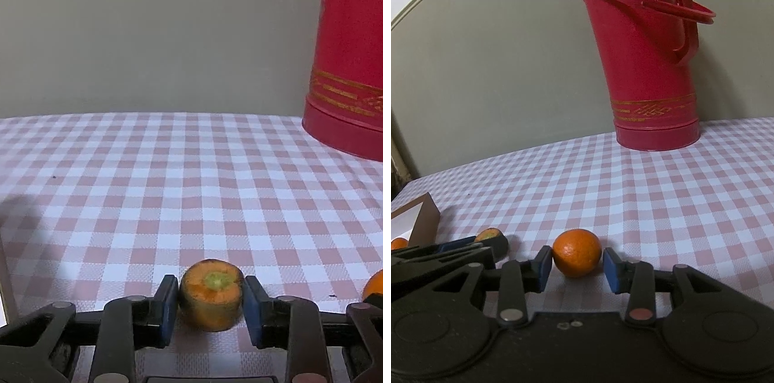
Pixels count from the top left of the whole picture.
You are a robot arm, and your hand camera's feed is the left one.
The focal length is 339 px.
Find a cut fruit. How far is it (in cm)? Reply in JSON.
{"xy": [211, 299], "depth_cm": 14.1}
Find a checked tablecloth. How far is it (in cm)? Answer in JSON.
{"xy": [211, 184], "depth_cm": 27.5}
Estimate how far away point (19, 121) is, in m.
0.386
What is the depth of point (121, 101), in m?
0.440
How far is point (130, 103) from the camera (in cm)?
44.2
